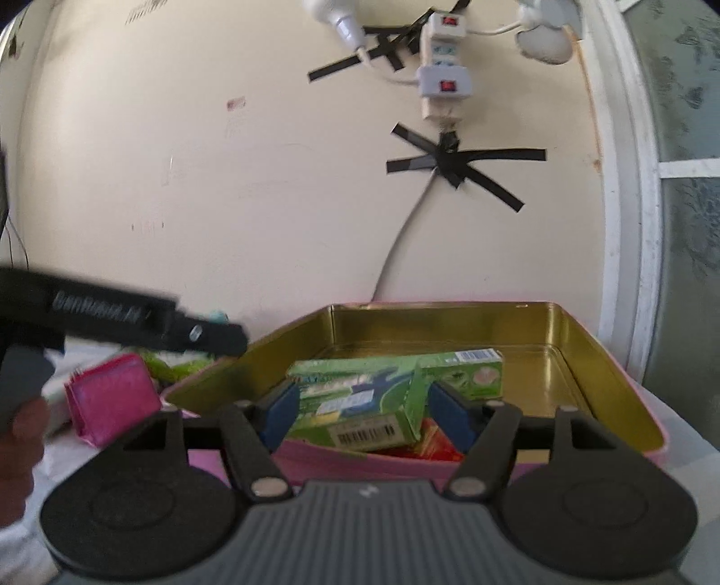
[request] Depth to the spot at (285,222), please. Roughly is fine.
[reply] 45 cm
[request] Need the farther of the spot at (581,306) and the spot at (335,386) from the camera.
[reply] the spot at (581,306)
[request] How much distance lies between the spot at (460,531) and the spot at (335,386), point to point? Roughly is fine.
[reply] 21 cm
